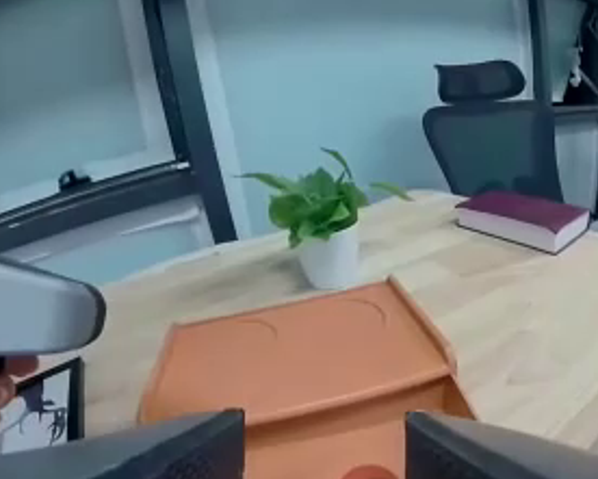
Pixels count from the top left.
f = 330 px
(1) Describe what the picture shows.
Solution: A gripper is over an open orange container on a light wooden table, with a potted plant and a thick dark red book further back and a black office chair behind them.
(2) The potted plant located at <321, 222> is further than the box located at <269, 469> by how much?
Solution: Roughly 21.3 centimeters farther from the camera.
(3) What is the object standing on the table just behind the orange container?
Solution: It is a green leafy plant in a white pot.
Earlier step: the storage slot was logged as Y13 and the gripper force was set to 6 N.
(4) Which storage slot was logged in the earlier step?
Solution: The storage slot was logged as Y13.
(5) Find the difference in distance from the camera, the point at <397, 161> versus the point at <447, 423>.
Solution: About 121.0 centimeters further away.
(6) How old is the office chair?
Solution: Can't tell from the photo.
(7) Which is farther out, the book located at <523, 219> or the point at <592, 291>?
Solution: The book located at <523, 219>, it's more distant.
(8) the point at <566, 386> further than 10 centimeters from cam
Solution: Yes
